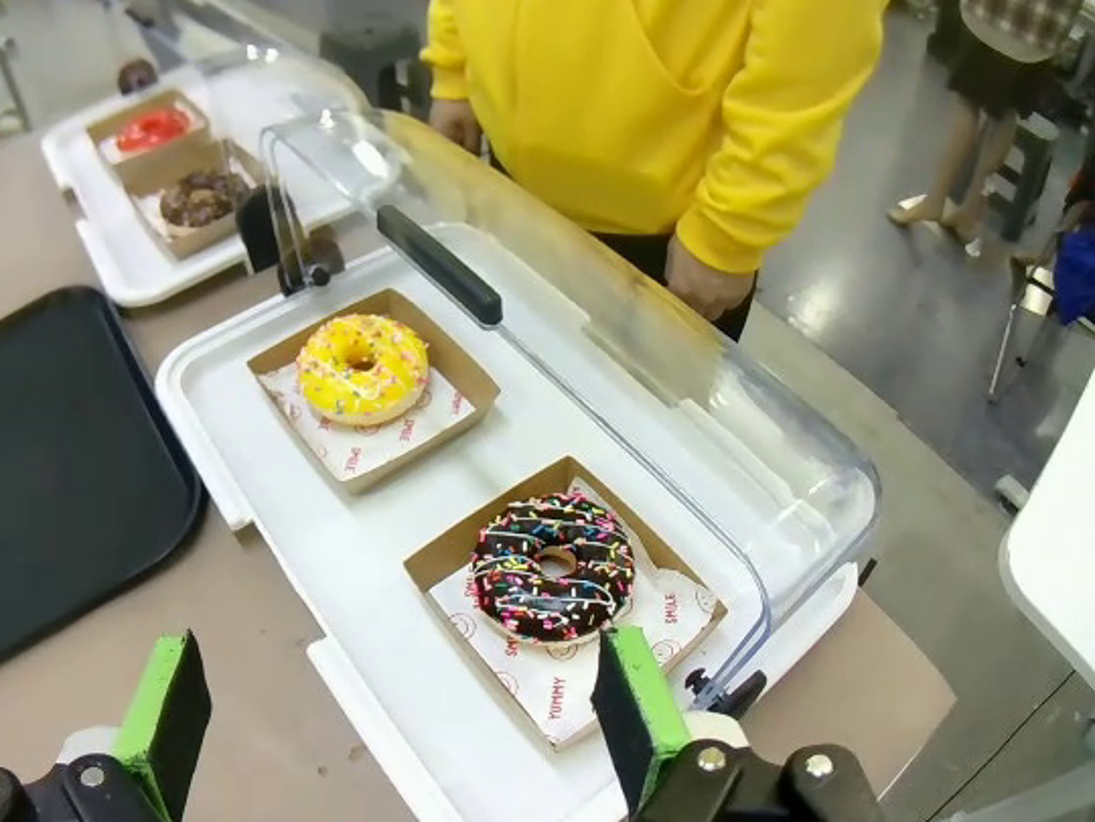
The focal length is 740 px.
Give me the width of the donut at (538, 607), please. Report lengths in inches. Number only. 3.6
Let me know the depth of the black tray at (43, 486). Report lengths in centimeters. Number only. 50.4
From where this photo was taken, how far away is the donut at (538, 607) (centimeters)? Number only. 38.5
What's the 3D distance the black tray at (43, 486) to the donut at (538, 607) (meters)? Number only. 0.381
